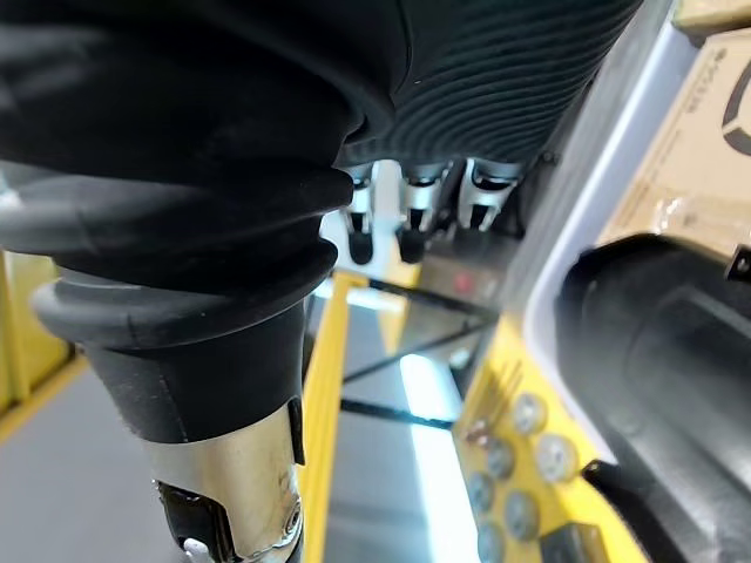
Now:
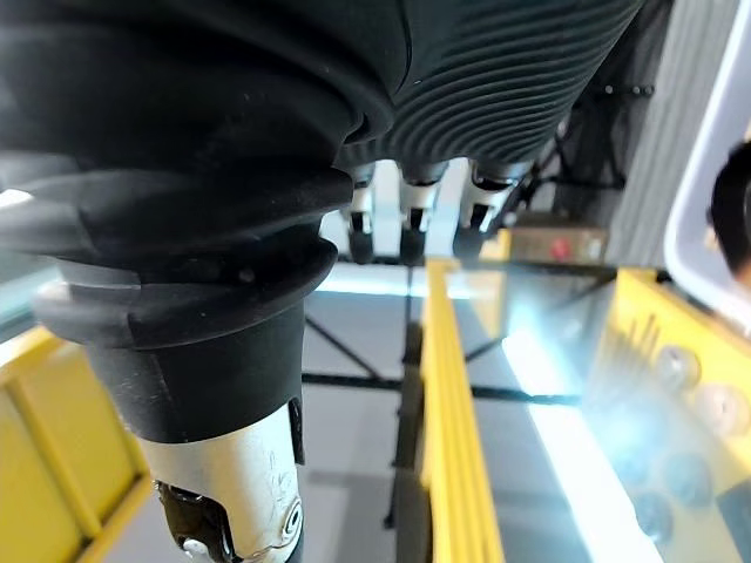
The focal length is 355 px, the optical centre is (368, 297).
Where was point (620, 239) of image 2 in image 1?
[511, 284]
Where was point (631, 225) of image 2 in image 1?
[522, 275]
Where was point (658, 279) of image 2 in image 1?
hidden
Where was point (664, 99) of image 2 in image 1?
[567, 172]
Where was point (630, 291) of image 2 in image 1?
[507, 336]
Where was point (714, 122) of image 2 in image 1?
[581, 226]
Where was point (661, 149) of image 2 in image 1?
[555, 215]
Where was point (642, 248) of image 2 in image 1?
[526, 296]
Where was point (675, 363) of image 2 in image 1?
[528, 409]
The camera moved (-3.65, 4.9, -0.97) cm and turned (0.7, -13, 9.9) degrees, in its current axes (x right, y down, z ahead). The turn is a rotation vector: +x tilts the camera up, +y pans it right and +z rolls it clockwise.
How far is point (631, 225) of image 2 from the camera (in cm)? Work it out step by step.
Match in image 1: (522, 275)
Lens distortion: small
Corrected for the turn = (522, 275) rotated by (-0.7, 13, -9.9) degrees = (623, 239)
Disparity in y = 239 - 225 = 14 px
Pixels from centre = 239 - 297 = -58 px
Depth = (focal length × move down - pixels from centre × move ahead) / disparity = (355 × 4.9 - (-58) × (-0.97)) / 14 = (1739.5 - 56.26) / 14 = 1683.24 / 14 = 120.2 cm
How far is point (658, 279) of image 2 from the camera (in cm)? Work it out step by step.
Match in image 1: hidden, so can't triangulate
Depth by eye ≈ 91.2 cm
